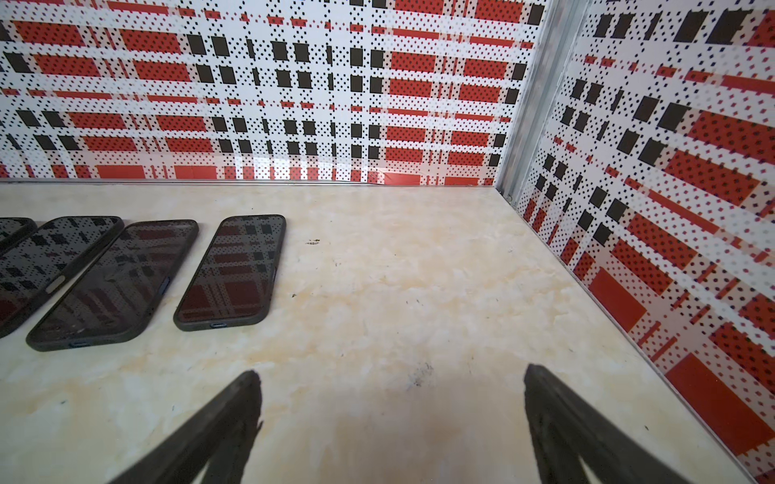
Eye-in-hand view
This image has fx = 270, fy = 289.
Operator: Would a 7 cm advance of the TCP along its approach vector fall short of the black phone case at (248,320)? Answer yes or no.
Robot: Yes.
Operator: Quick one: lateral offset from the jaws to the black phone case at (248,320)?
Robot: Maybe 12.1 cm left.
